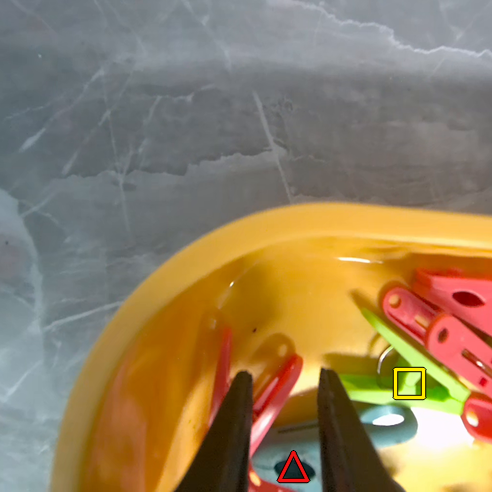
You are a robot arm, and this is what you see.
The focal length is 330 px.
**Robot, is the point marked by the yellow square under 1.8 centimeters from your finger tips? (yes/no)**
No.

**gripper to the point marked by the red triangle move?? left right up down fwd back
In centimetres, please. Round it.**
Right 0 centimeters; down 4 centimeters; forward 0 centimeters.

